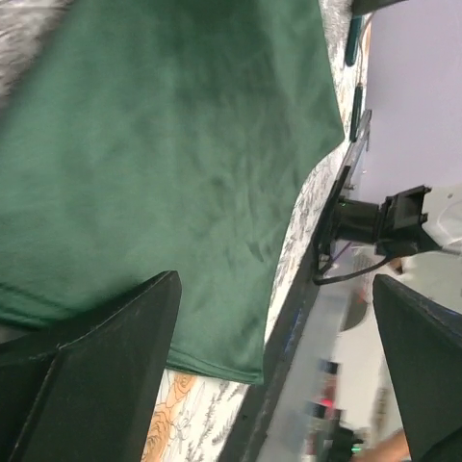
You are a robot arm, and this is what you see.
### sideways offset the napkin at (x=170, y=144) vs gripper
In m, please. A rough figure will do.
0.04 metres to the left

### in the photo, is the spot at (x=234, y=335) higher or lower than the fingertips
lower

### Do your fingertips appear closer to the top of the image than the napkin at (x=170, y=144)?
no

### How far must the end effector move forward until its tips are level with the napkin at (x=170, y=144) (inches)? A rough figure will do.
2 inches

